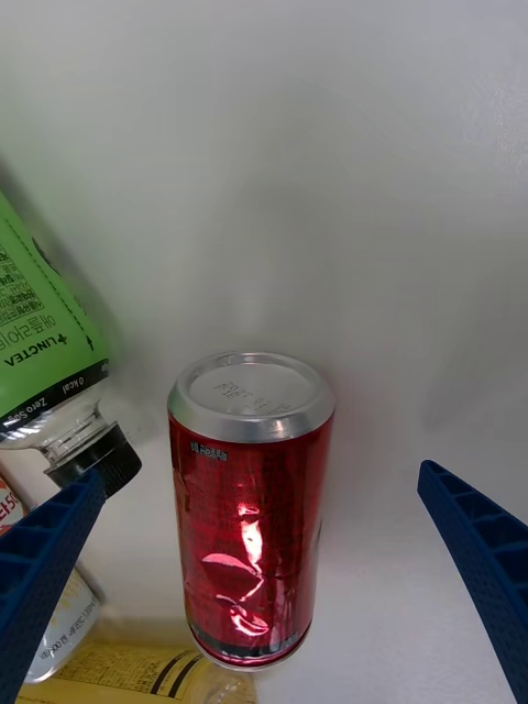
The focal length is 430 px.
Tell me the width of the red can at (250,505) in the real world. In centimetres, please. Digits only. 4.7
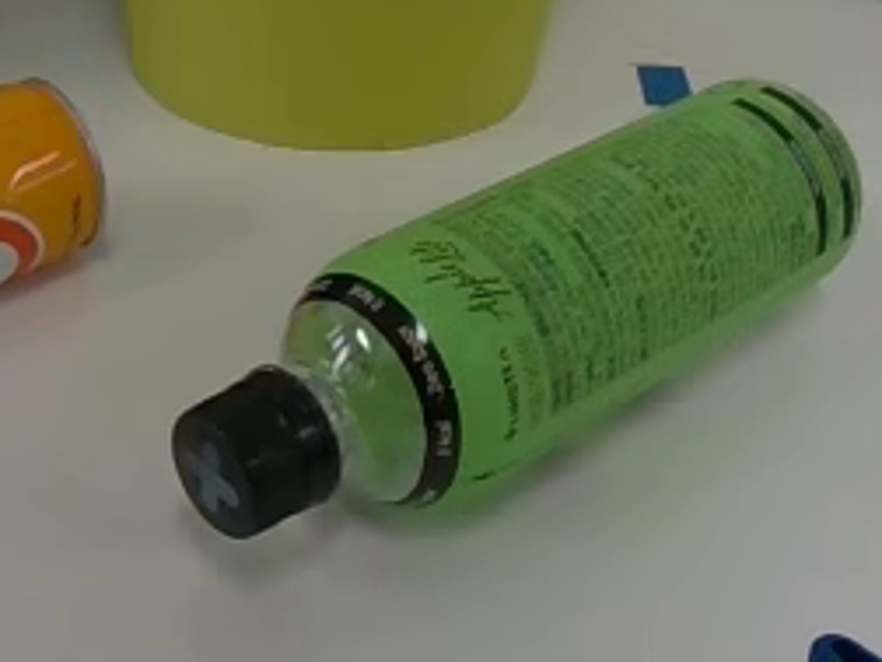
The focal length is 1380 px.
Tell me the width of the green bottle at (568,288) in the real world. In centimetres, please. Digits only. 6.2
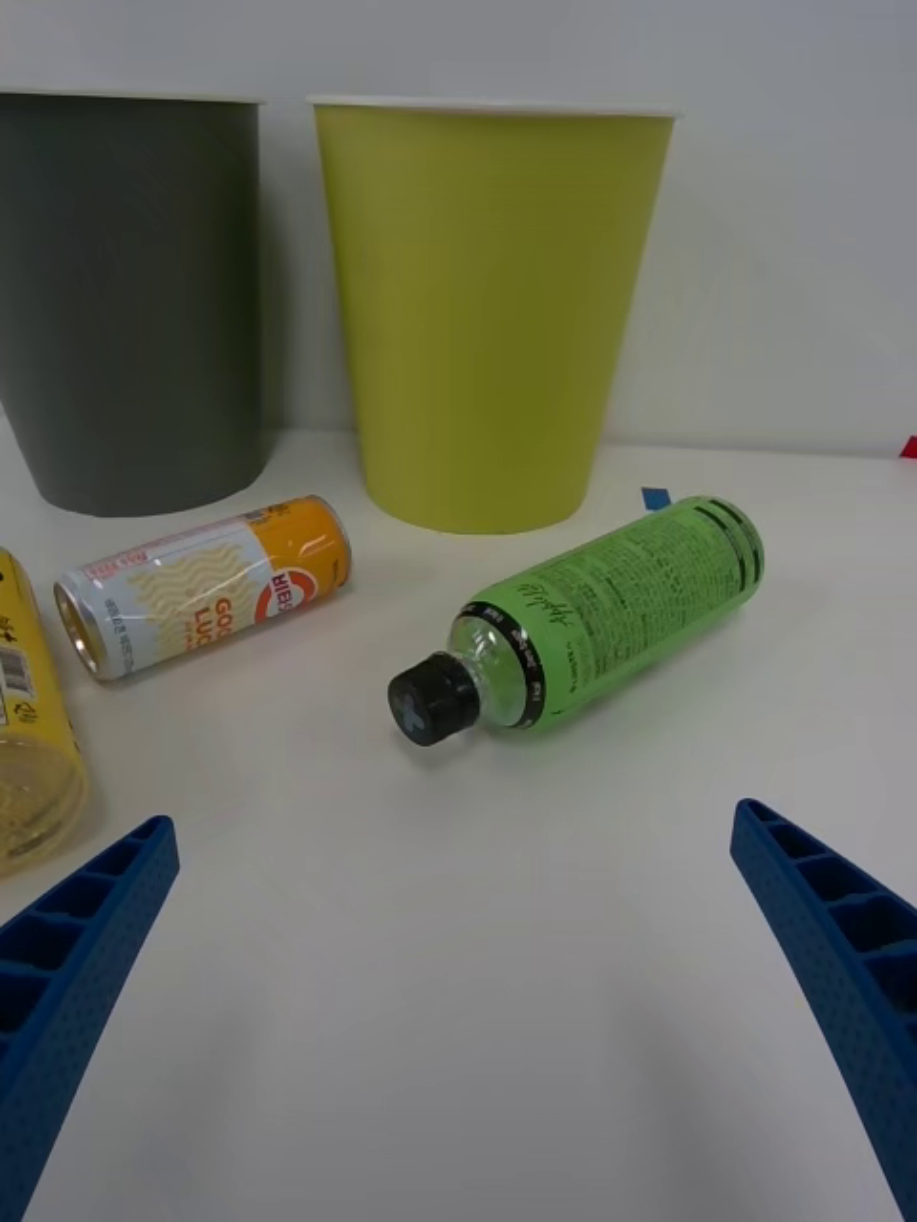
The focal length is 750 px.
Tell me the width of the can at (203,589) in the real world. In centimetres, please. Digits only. 5.3
